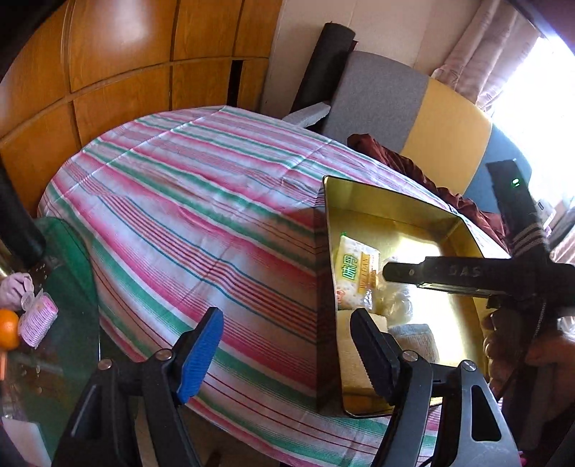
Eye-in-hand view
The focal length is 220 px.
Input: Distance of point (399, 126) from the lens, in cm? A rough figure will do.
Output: Approx. 77 centimeters.
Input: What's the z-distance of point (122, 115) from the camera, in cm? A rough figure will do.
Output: Approx. 45 centimeters.
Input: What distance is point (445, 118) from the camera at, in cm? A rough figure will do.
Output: Approx. 66 centimeters.
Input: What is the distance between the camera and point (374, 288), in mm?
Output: Approx. 209 millimeters.
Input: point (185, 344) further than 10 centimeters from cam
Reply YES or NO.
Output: NO.
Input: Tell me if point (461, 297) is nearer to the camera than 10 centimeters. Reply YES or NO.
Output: NO.
